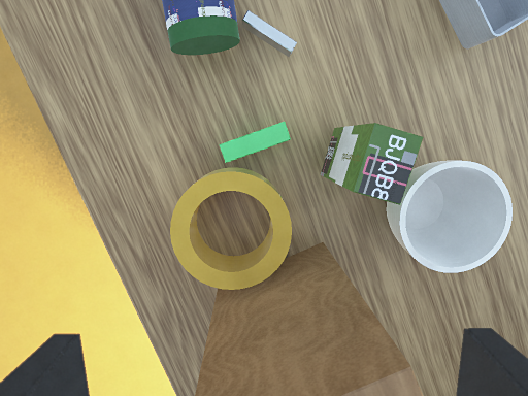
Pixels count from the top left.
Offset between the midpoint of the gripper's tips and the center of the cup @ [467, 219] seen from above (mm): 169
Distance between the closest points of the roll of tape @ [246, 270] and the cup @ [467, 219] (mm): 90
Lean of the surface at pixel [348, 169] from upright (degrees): 0
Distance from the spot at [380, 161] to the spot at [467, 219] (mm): 165
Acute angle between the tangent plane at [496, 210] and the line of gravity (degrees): 4
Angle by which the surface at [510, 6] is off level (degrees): 90
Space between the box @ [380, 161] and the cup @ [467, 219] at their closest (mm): 23
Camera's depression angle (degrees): 81
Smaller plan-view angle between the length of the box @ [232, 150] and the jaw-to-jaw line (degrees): 18
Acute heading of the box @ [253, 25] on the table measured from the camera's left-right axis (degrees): 31
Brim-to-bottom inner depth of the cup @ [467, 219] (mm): 73
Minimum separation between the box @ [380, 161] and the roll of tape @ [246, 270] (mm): 45
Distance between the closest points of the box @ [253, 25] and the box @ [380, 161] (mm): 82
